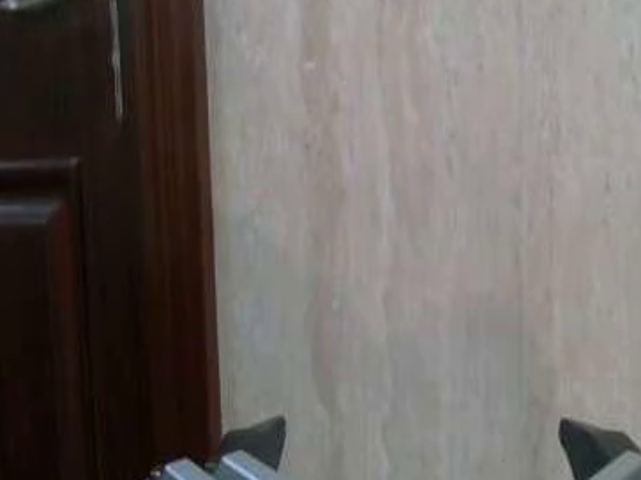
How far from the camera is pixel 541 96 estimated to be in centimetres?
40.0

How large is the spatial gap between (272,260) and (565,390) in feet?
0.779

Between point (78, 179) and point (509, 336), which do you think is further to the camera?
point (78, 179)

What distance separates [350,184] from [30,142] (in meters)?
0.366

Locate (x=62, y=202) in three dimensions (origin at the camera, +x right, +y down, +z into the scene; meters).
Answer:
(-0.258, -0.029, 0.618)

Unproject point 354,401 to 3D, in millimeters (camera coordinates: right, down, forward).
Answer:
(28, 96, 450)

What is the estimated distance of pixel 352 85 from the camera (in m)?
0.436

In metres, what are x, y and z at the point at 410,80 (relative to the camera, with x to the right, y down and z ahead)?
(0.069, -0.090, 0.424)

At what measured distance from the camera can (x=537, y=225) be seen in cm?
40.6

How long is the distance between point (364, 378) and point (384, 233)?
87mm

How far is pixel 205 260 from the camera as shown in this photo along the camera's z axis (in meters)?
0.455

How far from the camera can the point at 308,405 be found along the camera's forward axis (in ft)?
1.510

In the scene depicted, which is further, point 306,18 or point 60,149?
point 60,149

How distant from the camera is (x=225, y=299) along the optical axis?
0.472 meters

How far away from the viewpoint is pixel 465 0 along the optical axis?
410 mm

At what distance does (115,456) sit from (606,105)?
1.760 ft

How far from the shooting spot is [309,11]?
441mm

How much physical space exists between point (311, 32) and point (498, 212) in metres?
0.175

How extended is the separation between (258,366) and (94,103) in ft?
0.922

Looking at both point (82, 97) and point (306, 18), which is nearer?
point (306, 18)

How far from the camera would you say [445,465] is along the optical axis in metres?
0.433
